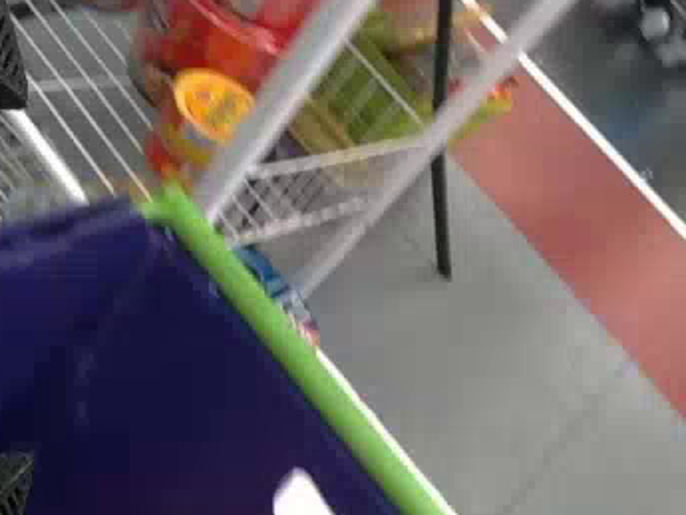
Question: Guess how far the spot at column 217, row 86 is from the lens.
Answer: 58.6 centimetres

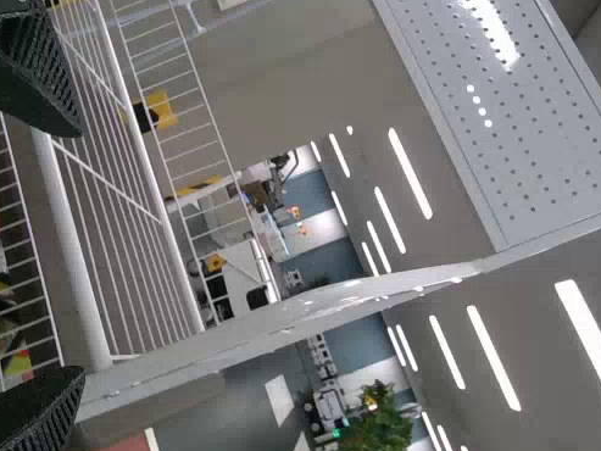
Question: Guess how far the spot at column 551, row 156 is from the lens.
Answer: 56.4 centimetres

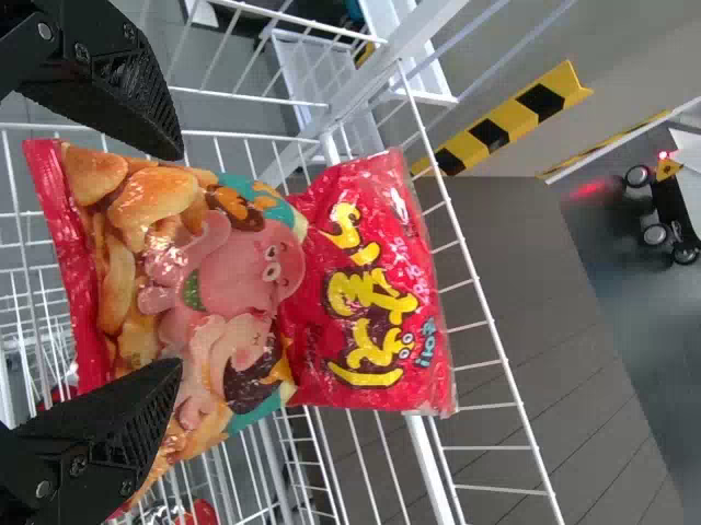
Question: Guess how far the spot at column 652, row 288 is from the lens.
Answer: 313.6 centimetres

